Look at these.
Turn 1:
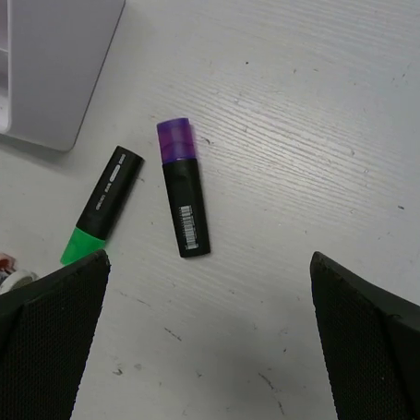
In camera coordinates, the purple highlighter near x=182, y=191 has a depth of 10.7 inches.
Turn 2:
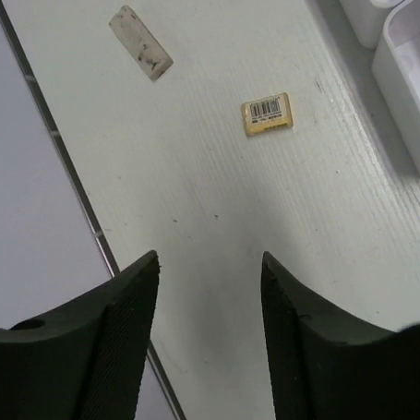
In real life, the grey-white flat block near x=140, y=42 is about 2.2 inches long.
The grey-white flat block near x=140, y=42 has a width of 0.9 inches.
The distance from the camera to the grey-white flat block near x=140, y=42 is 10.6 inches.
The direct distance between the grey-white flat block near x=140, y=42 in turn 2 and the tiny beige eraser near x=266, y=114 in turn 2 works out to 4.4 inches.
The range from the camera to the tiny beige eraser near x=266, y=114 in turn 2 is 9.8 inches.
